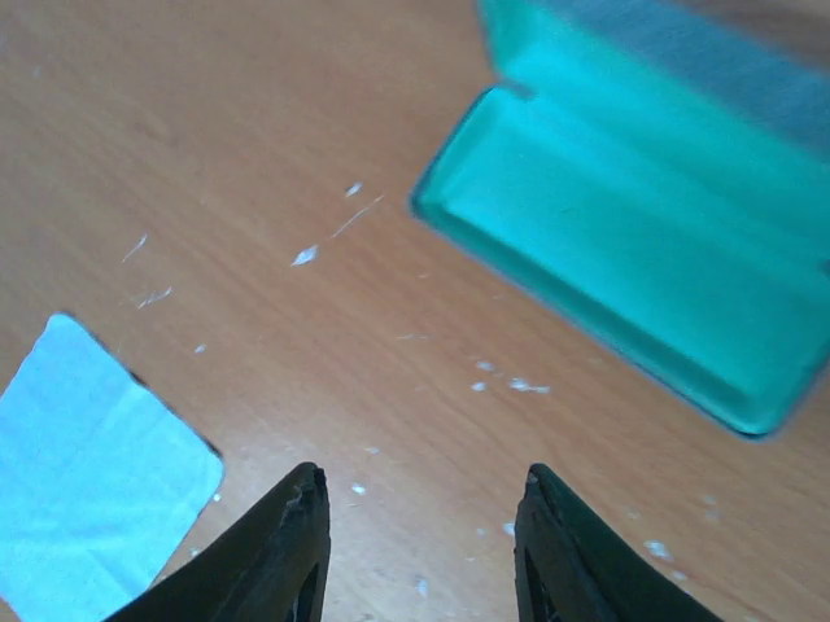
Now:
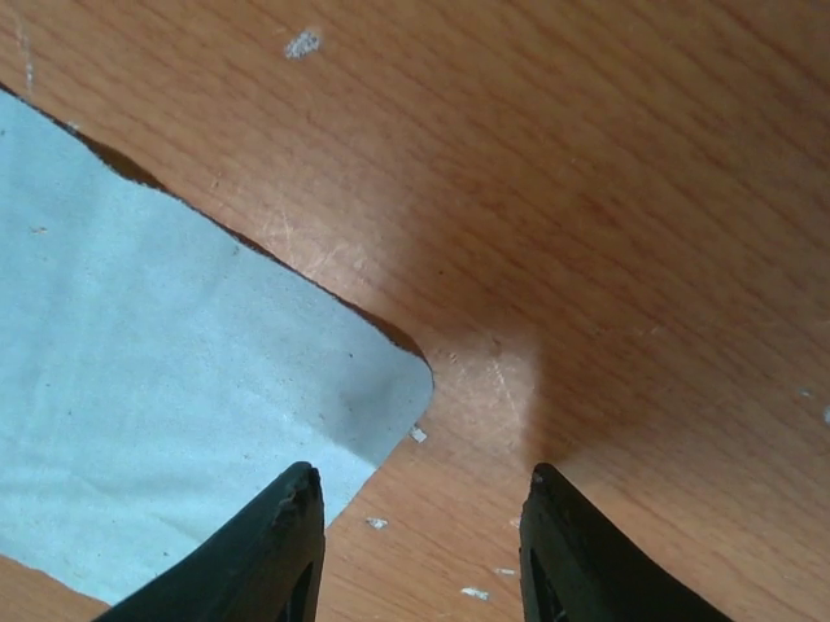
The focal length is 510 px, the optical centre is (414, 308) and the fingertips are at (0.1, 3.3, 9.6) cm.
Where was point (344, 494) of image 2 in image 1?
[181, 533]
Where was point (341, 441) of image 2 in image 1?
[186, 501]
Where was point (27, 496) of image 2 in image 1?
[29, 541]
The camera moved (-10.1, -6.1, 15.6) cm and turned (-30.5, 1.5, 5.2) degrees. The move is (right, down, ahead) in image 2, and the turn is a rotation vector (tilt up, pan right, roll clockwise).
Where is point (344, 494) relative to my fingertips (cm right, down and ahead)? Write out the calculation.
In image 1: (181, 533)
Lens distortion: small
Corrected for the turn = (181, 533) rotated by (30.5, -1.5, -5.2) degrees = (194, 268)
Disparity in y = 268 − 494 = -226 px
Pixels from centre = 268 − 308 = -40 px
Depth = (focal length × move down − pixels from centre × move ahead) ÷ disparity = (510 × (-6.1) − (-40) × 15.6) ÷ (-226) = (-3111 − (-624)) ÷ (-226) = -2487 ÷ (-226) = 11.0 cm
Right of the camera = (x − centre x) × depth ÷ focal length = (344 − 414) × 11.0 ÷ 510 = -1.5 cm
Down from the camera = (y − centre y) × depth ÷ focal length = (494 − 308) × 11.0 ÷ 510 = 4.0 cm
Offset = (right, down, depth) − fingertips = (-1.5, 4.0, 11.0) − (0.1, 3.3, 9.6) = (-1.6, 0.7, 1.4) cm
Between the fingers? maybe
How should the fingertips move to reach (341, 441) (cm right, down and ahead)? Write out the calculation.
In image 1: (186, 501)
Lens distortion: small
Corrected for the turn = (186, 501) rotated by (30.5, -1.5, -5.2) degrees = (190, 241)
Disparity in y = 241 − 441 = -200 px
Pixels from centre = 241 − 308 = -67 px
Depth = (focal length × move down − pixels from centre × move ahead) ÷ disparity = (510 × (-6.1) − (-67) × 15.6) ÷ (-200) = (-3111 − (-1045.2)) ÷ (-200) = -2065.8 ÷ (-200) = 10.3 cm
Right of the camera = (x − centre x) × depth ÷ focal length = (341 − 414) × 10.3 ÷ 510 = -1.5 cm
Down from the camera = (y − centre y) × depth ÷ focal length = (441 − 308) × 10.3 ÷ 510 = 2.7 cm
Offset = (right, down, depth) − fingertips = (-1.5, 2.7, 10.3) − (0.1, 3.3, 9.6) = (-1.6, -0.6, 0.7) cm
Between the fingers? maybe
